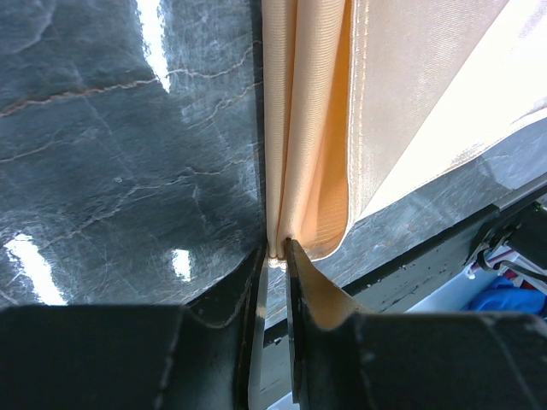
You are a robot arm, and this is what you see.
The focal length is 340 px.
So how far away from us is the point at (263, 244) in this picture?
About 14.8 cm
So how far away from us is the point at (369, 231) in this picture?
About 20.9 cm
So how far away from us is the point at (1, 192) in this picture?
About 7.7 cm
